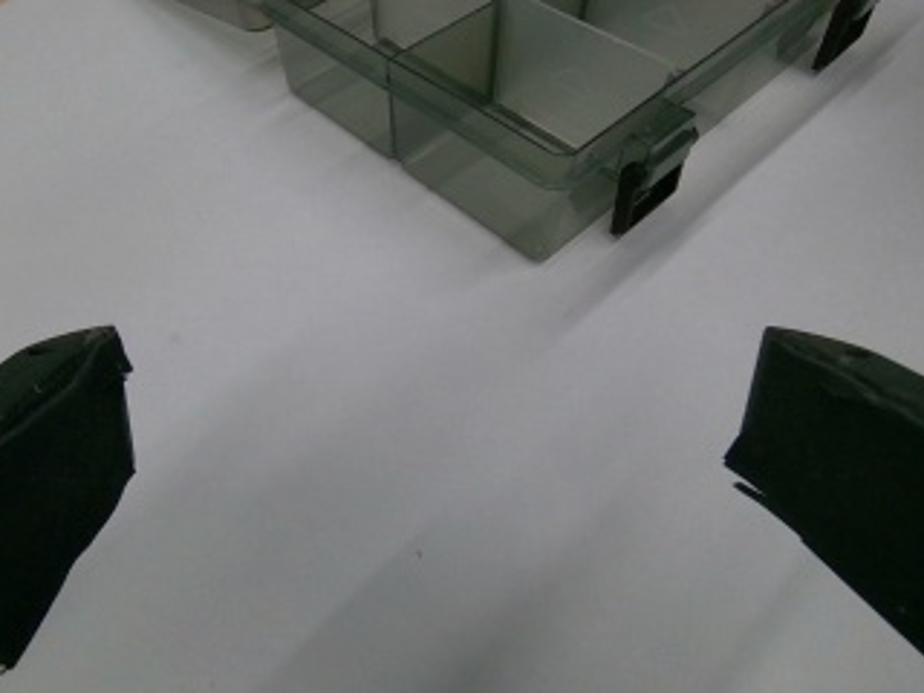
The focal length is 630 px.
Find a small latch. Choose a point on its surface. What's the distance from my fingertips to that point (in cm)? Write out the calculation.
Where the fingertips would meet: pixel (445, 357), depth ≈ 11.2 cm
Small latch: pixel (659, 145), depth ≈ 16.6 cm
Ahead = object depth − fingertip depth = 16.6 − 11.2 = 5.4 cm
Right of the fingertips ≈ 6.2 cm
Down from the fingertips ≈ -5.5 cm
Straight-line distance = √(ahead² + right² + down²) = √(5.4² + 6.2² + (-5.5)²) = 9.9 cm
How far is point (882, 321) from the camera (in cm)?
16.9
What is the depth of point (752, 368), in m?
0.164
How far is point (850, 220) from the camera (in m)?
0.190
